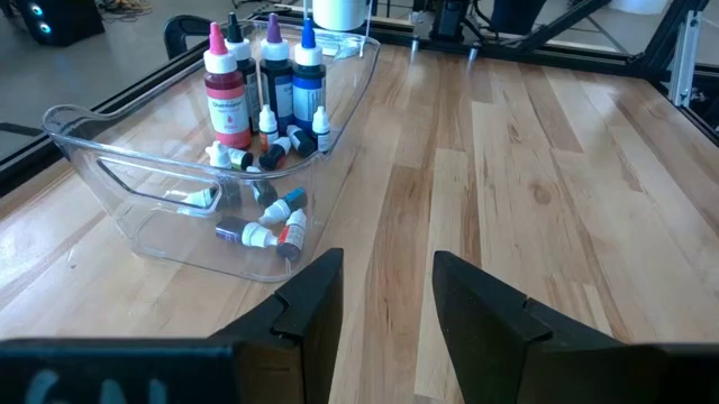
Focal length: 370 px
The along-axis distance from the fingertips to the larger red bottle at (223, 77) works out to 0.25 meters.
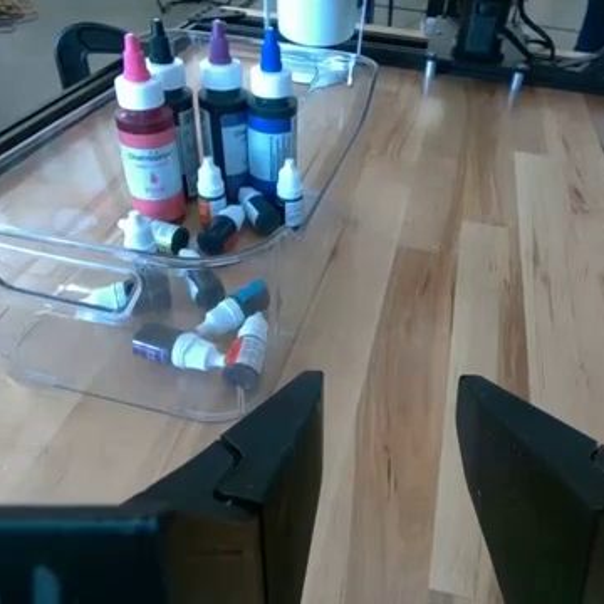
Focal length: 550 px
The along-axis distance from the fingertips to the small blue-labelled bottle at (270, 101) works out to 0.28 meters.
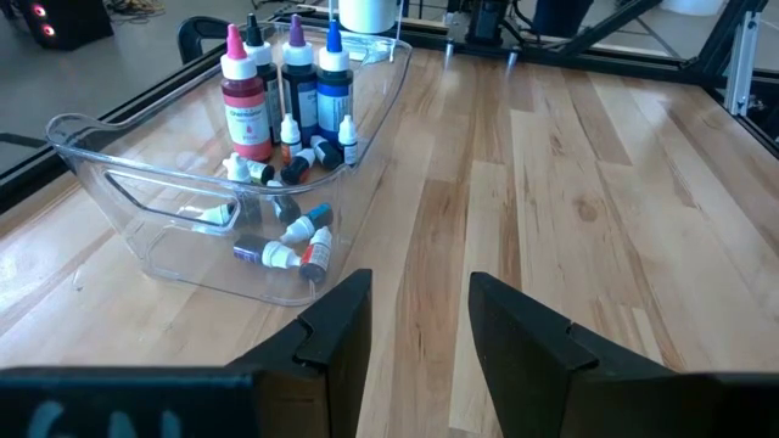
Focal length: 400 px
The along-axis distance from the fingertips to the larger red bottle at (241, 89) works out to 0.25 meters.
